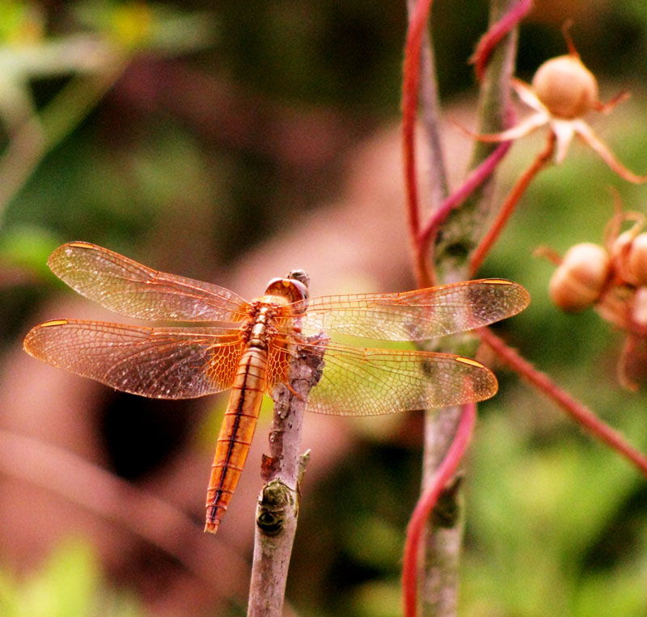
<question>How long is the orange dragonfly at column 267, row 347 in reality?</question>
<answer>6.3 centimeters</answer>
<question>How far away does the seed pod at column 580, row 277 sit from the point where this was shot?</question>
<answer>14.4 centimeters</answer>
